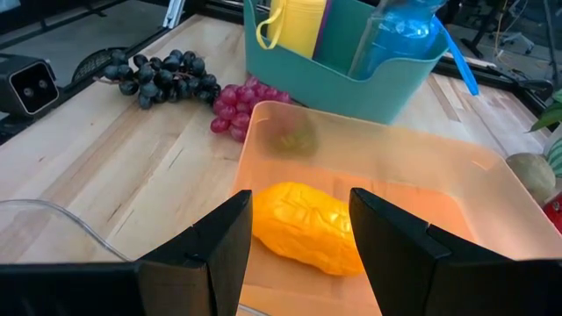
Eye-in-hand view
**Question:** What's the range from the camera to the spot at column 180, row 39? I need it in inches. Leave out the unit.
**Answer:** 20.2

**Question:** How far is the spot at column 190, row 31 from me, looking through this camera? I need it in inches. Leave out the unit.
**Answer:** 21.8

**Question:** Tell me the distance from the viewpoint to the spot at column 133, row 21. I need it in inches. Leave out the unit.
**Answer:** 102.3

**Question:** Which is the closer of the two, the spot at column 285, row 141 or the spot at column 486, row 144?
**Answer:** spot at column 285, row 141

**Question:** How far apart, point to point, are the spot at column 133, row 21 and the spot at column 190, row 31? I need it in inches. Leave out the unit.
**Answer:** 100.4

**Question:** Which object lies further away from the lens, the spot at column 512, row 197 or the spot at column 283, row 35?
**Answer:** spot at column 283, row 35

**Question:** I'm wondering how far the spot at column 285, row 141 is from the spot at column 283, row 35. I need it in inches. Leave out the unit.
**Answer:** 6.3

